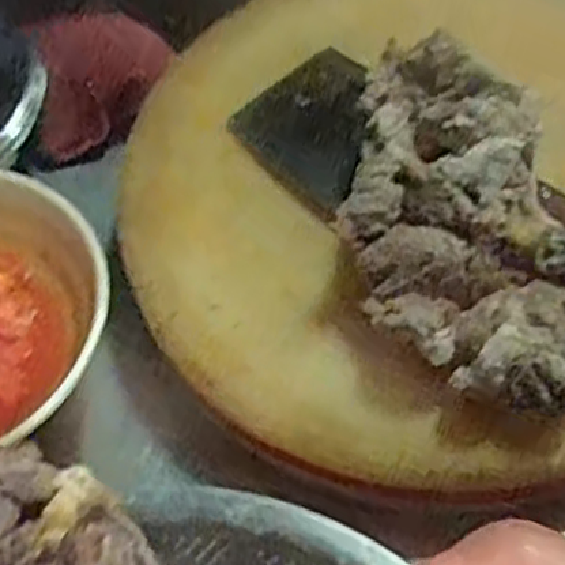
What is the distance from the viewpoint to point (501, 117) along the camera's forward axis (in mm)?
517

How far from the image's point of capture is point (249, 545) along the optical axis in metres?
0.456

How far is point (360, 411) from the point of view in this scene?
516 mm

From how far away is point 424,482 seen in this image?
50.3 centimetres

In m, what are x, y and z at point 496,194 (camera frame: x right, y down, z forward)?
(0.111, -0.046, 0.498)

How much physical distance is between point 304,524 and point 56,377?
20.9 centimetres

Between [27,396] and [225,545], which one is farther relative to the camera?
[27,396]

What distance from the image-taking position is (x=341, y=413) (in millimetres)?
513

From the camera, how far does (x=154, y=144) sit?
0.623m

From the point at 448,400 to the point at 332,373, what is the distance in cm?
6.6

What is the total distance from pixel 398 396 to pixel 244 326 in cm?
10.0

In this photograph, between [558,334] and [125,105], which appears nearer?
[558,334]

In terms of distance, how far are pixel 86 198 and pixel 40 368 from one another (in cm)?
18.0

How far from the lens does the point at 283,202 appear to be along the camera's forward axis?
2.033 feet

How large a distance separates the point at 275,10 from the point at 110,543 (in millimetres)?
460

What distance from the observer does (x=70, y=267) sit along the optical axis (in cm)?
59.7

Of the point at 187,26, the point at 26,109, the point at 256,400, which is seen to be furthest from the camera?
the point at 187,26

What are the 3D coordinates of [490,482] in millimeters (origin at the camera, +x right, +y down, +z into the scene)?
(112, 107, 503)

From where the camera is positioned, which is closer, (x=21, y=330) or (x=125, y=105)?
(x=21, y=330)

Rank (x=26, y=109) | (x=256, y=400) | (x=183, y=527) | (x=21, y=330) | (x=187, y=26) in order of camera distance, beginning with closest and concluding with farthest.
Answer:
(x=183, y=527) < (x=256, y=400) < (x=21, y=330) < (x=26, y=109) < (x=187, y=26)

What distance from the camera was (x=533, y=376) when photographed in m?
0.471

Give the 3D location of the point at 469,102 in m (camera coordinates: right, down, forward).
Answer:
(0.102, -0.098, 0.529)

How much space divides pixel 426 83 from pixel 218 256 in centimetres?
16.0
